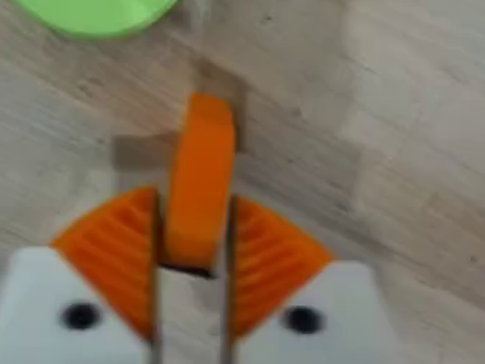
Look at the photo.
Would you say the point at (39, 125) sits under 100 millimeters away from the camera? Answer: No.
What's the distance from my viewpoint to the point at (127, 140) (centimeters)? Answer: 24.9
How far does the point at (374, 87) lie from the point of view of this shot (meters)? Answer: 0.251
